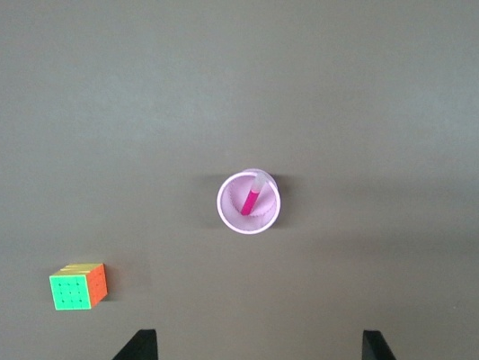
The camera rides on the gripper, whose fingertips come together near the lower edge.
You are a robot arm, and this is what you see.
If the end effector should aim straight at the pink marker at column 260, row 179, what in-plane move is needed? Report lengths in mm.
20 to the left / 89 up
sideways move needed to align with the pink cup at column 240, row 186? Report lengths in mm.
59 to the left
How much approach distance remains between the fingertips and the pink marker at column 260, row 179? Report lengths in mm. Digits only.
322
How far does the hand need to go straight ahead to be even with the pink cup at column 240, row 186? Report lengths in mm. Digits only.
416
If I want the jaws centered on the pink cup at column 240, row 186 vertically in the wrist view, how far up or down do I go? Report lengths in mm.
80 up
